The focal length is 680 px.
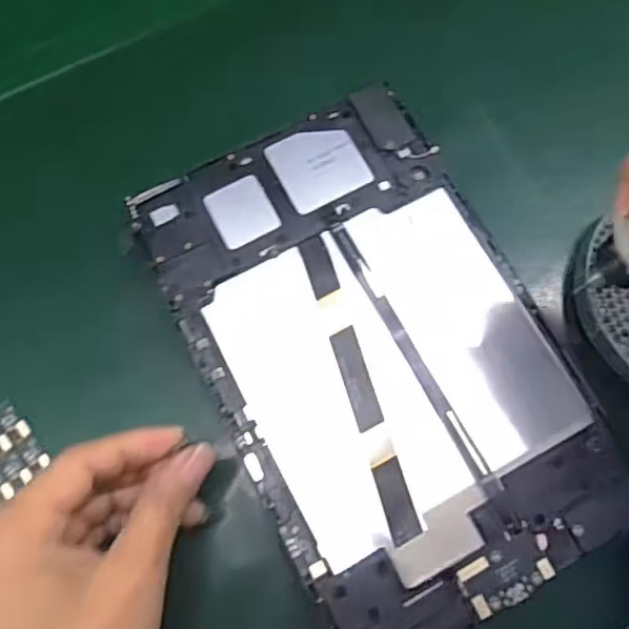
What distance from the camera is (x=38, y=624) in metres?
0.233

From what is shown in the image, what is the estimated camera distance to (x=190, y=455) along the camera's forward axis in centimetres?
27.8

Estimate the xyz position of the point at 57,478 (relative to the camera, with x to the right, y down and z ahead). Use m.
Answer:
(-0.093, 0.059, 0.252)

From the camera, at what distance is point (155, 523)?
262 millimetres

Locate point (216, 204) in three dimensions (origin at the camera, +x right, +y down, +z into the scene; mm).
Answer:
(-48, -54, 334)

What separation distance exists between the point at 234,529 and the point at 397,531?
0.083 m

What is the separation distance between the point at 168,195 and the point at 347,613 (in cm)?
20.7

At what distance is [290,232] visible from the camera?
32.9 cm

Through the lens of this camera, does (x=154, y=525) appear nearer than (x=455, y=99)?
Yes

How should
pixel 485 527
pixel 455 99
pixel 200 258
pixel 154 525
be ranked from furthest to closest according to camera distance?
pixel 455 99
pixel 200 258
pixel 485 527
pixel 154 525

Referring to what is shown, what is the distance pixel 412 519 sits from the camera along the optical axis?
295mm

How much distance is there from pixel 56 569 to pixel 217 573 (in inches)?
4.01

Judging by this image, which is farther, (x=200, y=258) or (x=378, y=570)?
(x=200, y=258)

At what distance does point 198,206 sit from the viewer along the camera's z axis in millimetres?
334

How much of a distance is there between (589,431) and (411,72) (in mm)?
229

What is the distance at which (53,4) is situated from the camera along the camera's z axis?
0.401m

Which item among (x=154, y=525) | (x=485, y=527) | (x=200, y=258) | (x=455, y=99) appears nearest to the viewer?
(x=154, y=525)

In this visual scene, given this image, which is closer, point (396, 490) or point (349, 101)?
point (396, 490)

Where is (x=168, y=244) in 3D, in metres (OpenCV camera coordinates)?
(-0.069, -0.034, 0.326)

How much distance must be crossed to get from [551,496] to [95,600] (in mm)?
187

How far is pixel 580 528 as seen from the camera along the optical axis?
28.9cm

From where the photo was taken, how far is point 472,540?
0.957 feet

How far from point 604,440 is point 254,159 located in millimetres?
212
